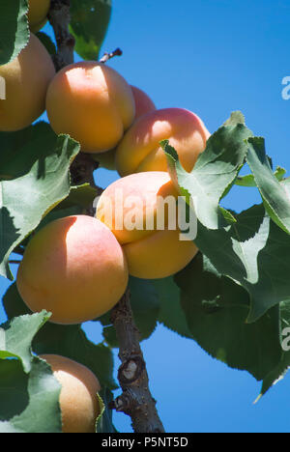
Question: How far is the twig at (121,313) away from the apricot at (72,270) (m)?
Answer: 0.047 m.

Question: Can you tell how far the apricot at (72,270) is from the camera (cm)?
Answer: 42.8 cm.

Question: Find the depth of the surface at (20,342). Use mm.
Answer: 403 mm.

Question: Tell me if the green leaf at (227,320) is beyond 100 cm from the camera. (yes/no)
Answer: No.

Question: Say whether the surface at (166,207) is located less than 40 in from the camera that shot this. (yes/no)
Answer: Yes.

